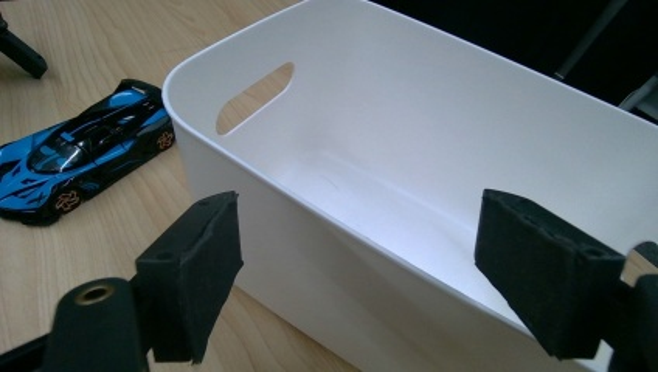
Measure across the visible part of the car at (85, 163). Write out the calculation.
Actual span ≈ 6.1 cm
Edge pixels: (63, 122), (100, 189)
Span in the image = √((100 - 63)² + (189 - 122)²) = 77 px
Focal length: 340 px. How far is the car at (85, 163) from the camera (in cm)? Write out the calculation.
Distance = focal length · actual span / span in the image = 340 · 6.1 / 77 = 26.9 cm
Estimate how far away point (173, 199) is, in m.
0.279
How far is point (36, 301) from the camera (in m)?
0.214
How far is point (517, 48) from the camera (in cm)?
186.1
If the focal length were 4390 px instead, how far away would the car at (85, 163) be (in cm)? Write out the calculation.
Distance = focal length · actual span / span in the image = 4390 · 6.1 / 77 = 347.8 cm
